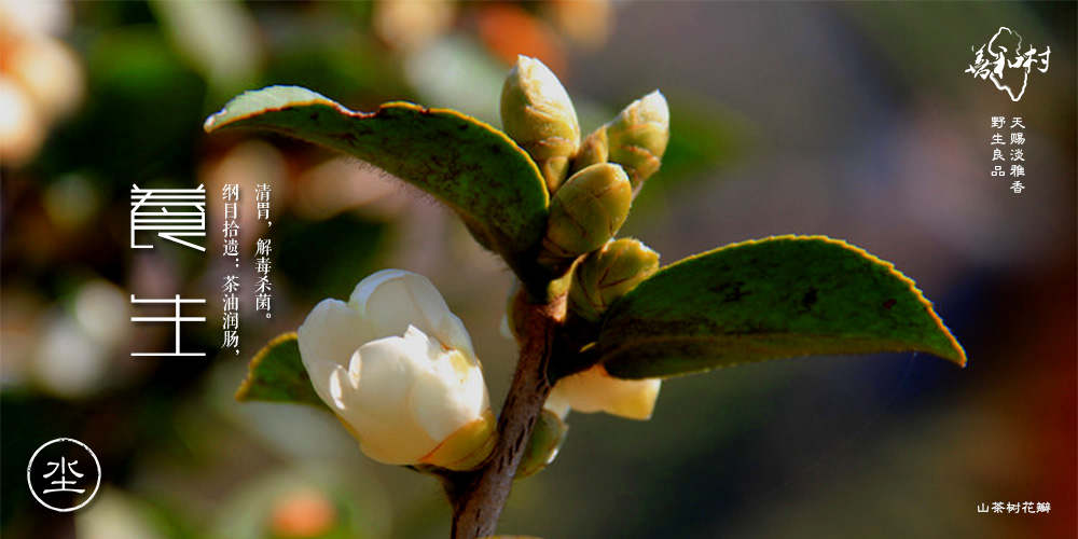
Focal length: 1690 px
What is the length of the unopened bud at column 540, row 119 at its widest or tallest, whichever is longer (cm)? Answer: 2.0
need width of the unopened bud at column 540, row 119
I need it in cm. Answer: 1.1
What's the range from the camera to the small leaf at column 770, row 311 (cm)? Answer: 24.2
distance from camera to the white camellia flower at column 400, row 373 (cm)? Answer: 23.8
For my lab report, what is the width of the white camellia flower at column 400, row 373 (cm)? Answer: 3.1
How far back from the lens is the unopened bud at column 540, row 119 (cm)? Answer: 24.9
